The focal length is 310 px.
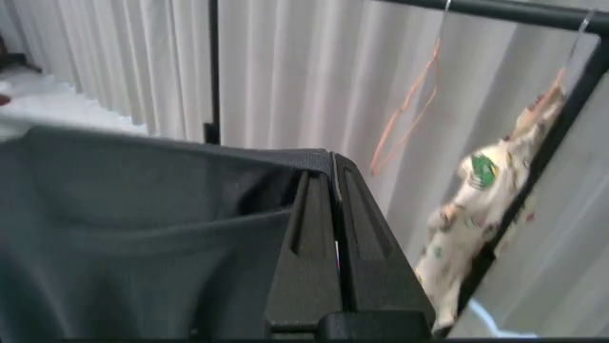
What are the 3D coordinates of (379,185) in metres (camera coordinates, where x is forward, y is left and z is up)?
(1.314, -0.332, -0.059)

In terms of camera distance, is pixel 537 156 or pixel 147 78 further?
pixel 147 78

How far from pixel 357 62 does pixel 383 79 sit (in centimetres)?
12.5

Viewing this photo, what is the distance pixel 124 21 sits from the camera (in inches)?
76.93

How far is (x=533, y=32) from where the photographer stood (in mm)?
810

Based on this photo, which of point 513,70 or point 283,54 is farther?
point 283,54

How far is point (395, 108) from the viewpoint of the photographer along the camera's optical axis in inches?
45.25

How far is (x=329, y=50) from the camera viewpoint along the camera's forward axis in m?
1.224

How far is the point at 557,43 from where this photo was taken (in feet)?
2.617

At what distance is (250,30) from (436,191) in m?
1.070

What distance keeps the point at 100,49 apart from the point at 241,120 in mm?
1382

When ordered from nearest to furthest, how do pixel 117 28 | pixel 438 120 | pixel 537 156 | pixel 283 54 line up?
pixel 537 156, pixel 438 120, pixel 283 54, pixel 117 28

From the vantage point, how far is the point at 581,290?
97.5cm

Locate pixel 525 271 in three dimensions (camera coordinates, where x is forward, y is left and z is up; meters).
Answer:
(1.046, -0.776, -0.344)

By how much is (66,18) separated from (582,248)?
3.249 m

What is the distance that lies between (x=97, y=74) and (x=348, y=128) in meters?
2.161

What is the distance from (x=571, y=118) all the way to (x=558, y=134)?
2.8 centimetres

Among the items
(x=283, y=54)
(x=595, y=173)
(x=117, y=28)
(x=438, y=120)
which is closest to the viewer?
(x=595, y=173)

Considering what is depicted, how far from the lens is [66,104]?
2.456 m

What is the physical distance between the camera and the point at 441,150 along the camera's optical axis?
1098 mm

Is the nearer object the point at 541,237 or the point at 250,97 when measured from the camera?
the point at 541,237

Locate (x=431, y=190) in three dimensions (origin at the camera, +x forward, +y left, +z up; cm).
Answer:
(116.3, -49.4, -7.0)

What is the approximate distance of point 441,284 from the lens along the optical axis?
52.1 centimetres
